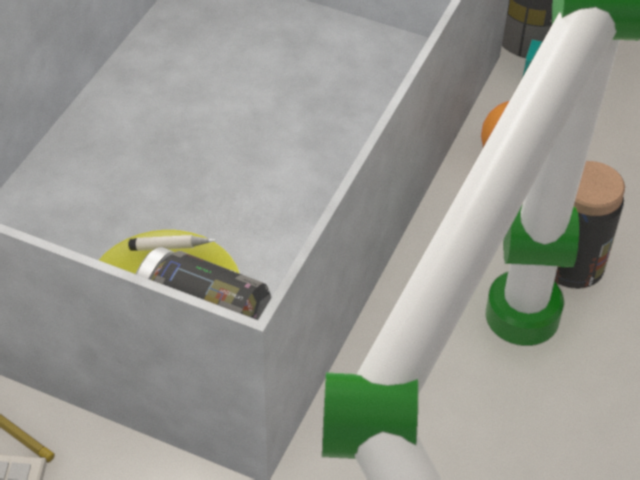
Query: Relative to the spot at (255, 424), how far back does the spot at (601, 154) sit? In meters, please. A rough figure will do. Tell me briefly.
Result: By about 0.3m.
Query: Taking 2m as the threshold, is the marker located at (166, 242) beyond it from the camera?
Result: Nope
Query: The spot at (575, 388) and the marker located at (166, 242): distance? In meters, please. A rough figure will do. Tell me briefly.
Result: Best guess: 0.4m.
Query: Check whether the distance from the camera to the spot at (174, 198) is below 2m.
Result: Yep
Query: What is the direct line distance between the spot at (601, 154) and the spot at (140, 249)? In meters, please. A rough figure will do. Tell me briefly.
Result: About 0.5m apart.
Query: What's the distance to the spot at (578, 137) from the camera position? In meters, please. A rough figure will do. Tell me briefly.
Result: Estimated at 1.0m.
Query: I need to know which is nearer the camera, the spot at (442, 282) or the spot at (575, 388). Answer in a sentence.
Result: The closer one is the spot at (442, 282).
